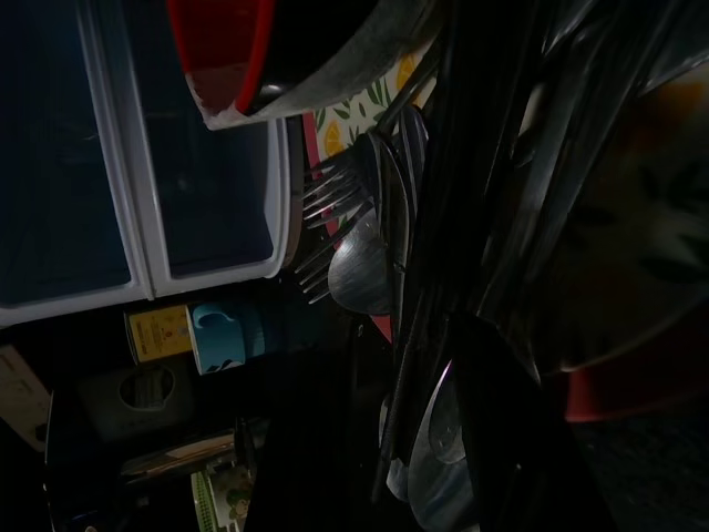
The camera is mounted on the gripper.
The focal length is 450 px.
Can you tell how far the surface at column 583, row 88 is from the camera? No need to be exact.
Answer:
Somewhere near 3 inches.
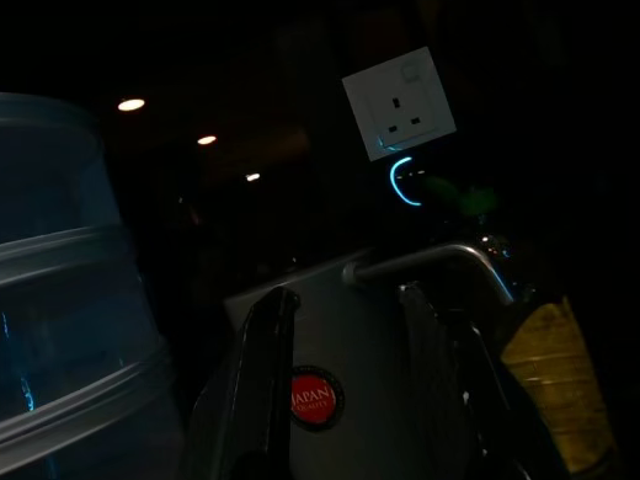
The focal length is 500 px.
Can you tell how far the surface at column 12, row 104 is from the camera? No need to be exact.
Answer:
Somewhere near 13 inches.
